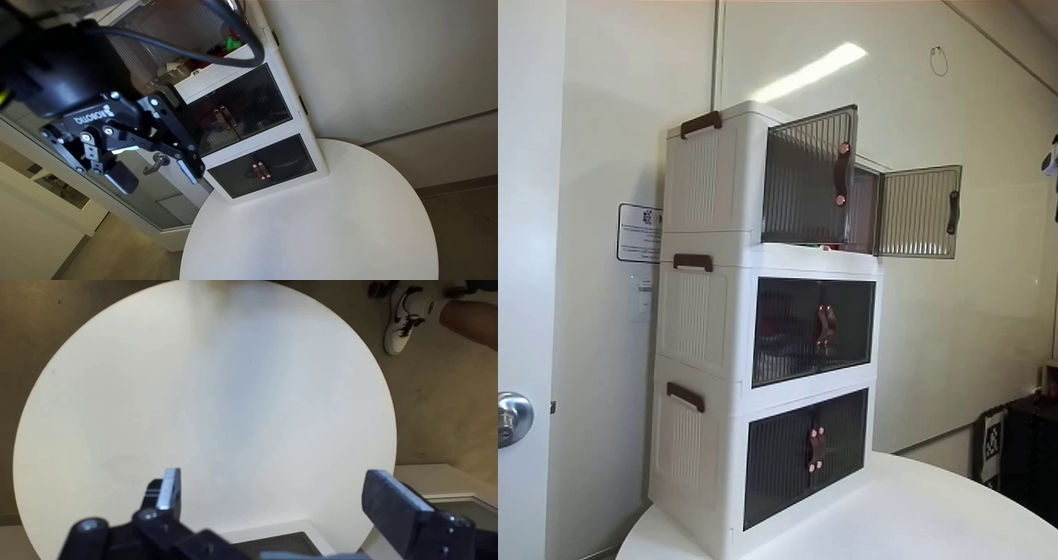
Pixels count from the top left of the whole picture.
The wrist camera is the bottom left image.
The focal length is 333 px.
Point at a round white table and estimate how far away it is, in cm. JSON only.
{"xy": [208, 415], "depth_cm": 74.0}
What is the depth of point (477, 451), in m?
1.752
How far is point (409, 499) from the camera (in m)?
0.131
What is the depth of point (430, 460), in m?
1.749
